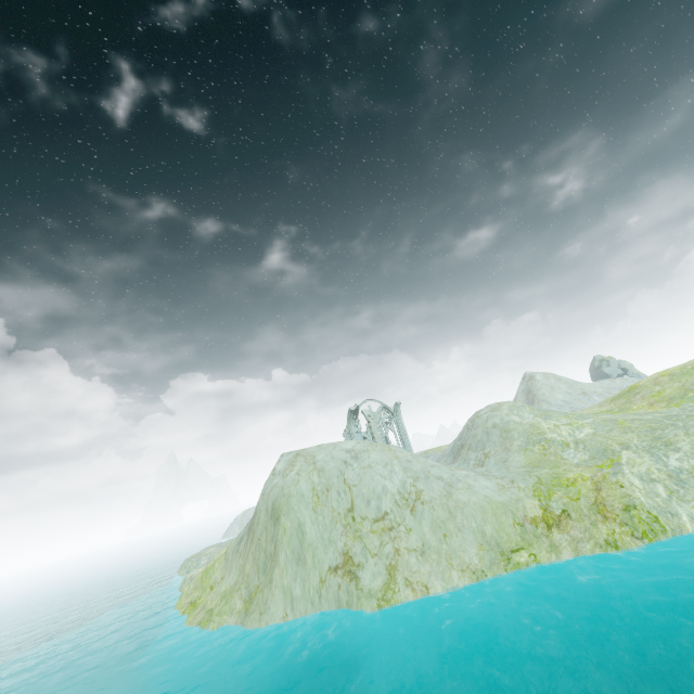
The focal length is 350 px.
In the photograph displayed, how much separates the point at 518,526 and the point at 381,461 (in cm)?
847

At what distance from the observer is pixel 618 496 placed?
17.0m

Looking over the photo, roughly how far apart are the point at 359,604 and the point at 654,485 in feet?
51.0

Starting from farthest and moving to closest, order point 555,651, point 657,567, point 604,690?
point 657,567 → point 555,651 → point 604,690

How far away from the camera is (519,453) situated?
23.5 meters

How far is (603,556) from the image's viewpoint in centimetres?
1534

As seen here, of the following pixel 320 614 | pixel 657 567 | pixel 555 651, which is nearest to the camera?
pixel 555 651

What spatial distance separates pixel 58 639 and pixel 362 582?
45.3 meters

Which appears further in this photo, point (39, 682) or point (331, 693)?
point (39, 682)

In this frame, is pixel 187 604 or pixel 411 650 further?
pixel 187 604

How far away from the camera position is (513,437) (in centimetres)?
2484

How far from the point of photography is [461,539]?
18156 millimetres

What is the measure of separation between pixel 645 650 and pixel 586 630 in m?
1.75

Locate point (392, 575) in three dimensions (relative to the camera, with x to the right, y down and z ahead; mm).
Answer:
(2302, 11676, 17750)

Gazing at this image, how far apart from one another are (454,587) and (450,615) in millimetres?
1322

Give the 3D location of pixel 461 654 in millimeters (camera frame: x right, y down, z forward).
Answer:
(4497, 12085, 13641)

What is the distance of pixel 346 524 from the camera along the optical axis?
20.6 metres

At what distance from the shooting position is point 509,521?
18234 millimetres

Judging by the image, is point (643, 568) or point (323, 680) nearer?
point (643, 568)

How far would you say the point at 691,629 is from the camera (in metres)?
12.3

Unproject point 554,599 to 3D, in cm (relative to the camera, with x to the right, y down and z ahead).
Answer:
(878, 1067, 1468)

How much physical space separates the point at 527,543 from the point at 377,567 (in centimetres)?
763

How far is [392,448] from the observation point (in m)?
24.2
